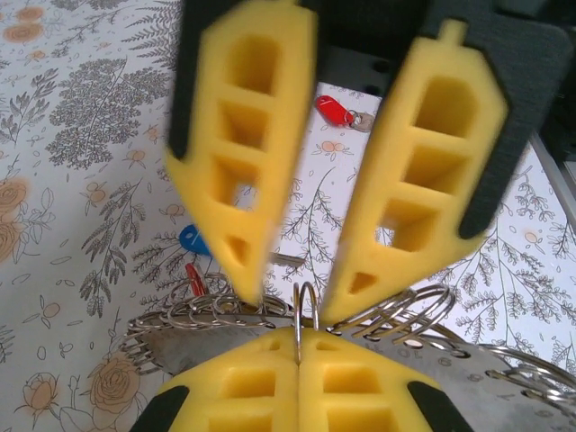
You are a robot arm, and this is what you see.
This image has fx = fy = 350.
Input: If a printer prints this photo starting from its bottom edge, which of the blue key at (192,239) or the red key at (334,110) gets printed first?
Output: the blue key
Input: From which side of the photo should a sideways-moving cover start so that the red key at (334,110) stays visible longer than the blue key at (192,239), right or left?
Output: left
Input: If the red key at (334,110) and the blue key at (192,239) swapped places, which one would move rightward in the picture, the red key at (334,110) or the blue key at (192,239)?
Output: the blue key
